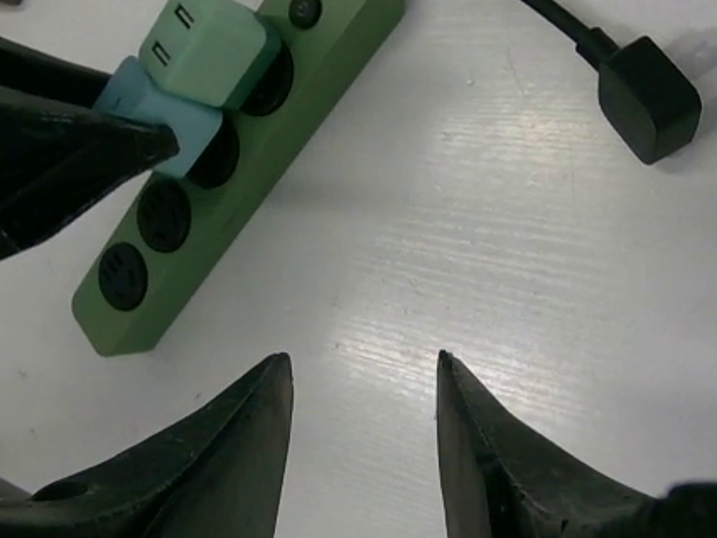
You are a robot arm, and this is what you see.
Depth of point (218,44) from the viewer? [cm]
27.1cm
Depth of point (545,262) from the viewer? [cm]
26.9cm
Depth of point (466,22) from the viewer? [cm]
28.2cm
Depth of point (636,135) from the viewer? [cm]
22.7cm
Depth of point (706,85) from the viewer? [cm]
23.5cm
